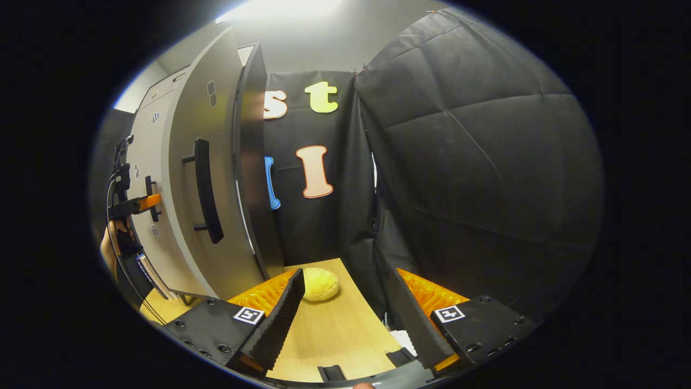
Operator: What depth would a depth sensor at the camera report for the surface at <277, 83> (cm)? Tell me briefly.
Robot: 84.1 cm or so.
Operator: please estimate depth for the bar handle at <203, 189>
Give it in cm. Tell me briefly.
Robot: It's roughly 15.5 cm from the lens.
Operator: Seen from the camera, which is farther off, the surface at <326, 236> or the surface at <419, 86>? Tell me briefly.
Robot: The surface at <326, 236> is the farther one.
Operator: Looking at this photo, what's the depth of the surface at <278, 193> (cm)? Tell me briefly.
Robot: Roughly 91.6 cm.
Operator: For the log: distance between the surface at <326, 236> and the bar handle at <203, 189> (cm)? Tell me briefly.
Robot: ~91.7 cm
Operator: I want to know how far the surface at <323, 158> is from the camera. Give it in cm. Tell me briefly.
Robot: Around 97.4 cm.
Operator: What's the z-distance of the surface at <329, 136> from the camera (cm)? Tell me briefly.
Robot: Estimated at 96.8 cm.
